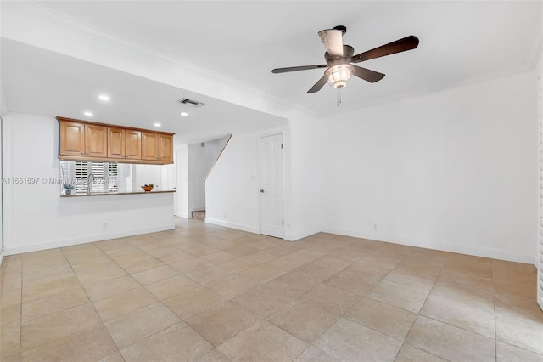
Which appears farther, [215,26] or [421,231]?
[421,231]

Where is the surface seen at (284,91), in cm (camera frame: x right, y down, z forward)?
(22, -148, 392)

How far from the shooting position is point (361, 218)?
16.0 feet

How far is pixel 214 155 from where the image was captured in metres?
8.46

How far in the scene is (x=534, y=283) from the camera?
270 centimetres

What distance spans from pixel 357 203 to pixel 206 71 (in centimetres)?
372

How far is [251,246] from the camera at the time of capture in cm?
443

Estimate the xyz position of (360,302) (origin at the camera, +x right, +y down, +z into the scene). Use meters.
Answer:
(0.89, 1.21, 2.38)

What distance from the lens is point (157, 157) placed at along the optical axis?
5629mm

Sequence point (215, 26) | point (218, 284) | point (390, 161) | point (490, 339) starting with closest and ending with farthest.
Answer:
point (490, 339)
point (215, 26)
point (218, 284)
point (390, 161)

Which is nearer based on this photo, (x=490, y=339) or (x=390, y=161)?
(x=490, y=339)

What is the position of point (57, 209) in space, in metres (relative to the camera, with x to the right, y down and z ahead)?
(-3.98, 0.53, 4.41)

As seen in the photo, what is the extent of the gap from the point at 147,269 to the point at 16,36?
9.13ft

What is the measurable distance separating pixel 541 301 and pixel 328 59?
9.88 ft

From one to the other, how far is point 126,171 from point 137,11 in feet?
14.5

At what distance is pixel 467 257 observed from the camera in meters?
3.58

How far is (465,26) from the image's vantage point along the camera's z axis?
7.68 feet

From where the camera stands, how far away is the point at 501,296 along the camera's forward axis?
2.44 meters

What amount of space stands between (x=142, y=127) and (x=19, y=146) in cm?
197

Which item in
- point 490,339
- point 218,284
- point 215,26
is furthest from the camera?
point 218,284

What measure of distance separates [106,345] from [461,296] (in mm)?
3265

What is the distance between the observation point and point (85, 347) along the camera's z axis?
1.76 m

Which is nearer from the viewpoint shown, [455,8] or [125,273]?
[455,8]
